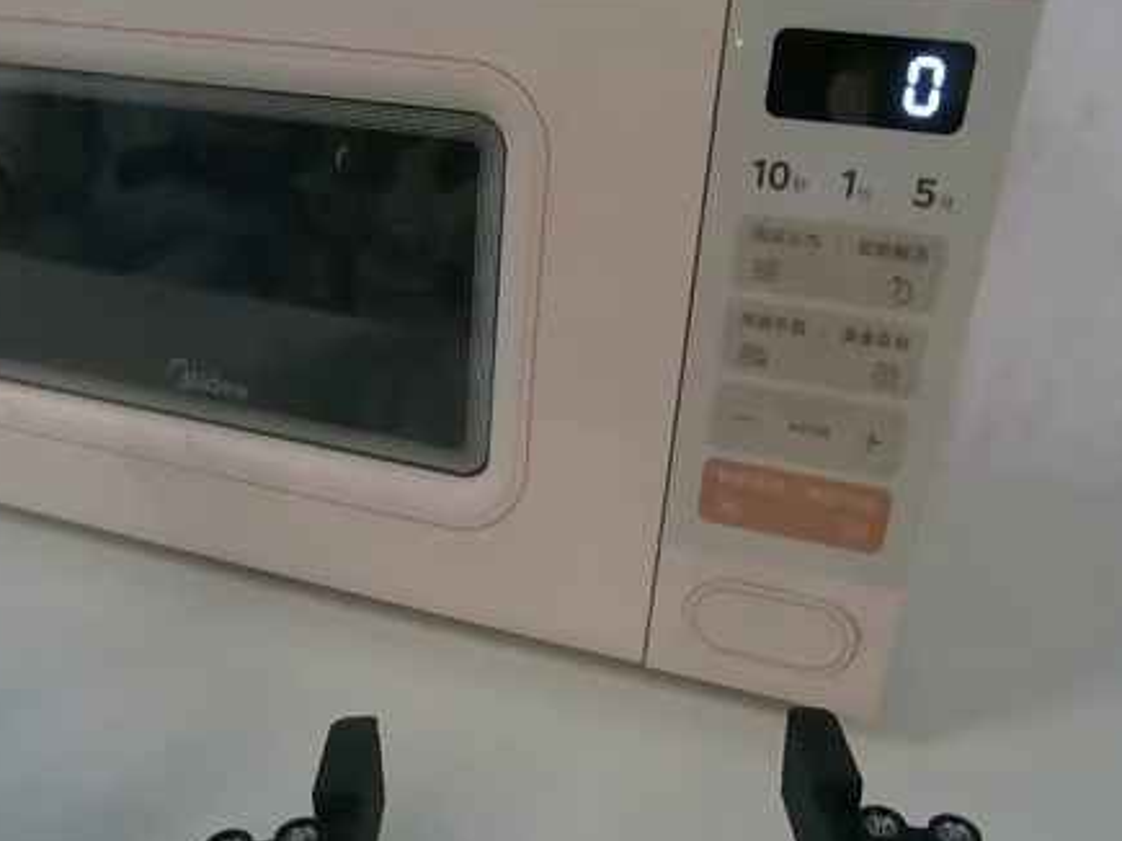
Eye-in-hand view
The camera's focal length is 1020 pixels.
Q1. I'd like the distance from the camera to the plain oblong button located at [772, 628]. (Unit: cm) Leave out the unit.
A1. 34

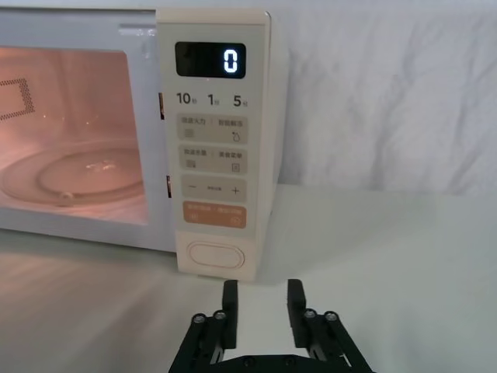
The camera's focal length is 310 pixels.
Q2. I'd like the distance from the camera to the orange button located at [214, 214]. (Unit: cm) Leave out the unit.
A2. 28

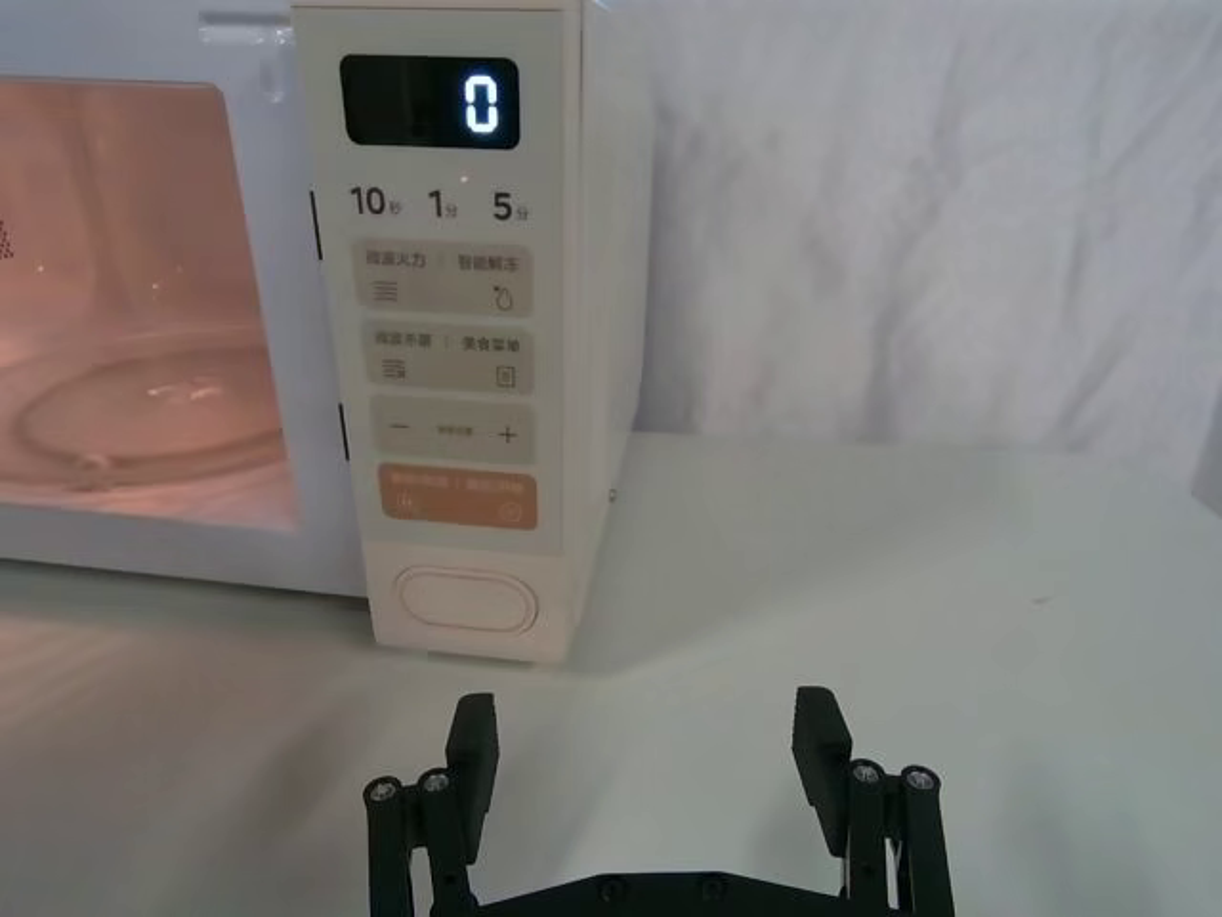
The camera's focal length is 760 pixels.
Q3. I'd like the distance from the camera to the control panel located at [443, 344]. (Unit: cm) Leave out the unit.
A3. 25

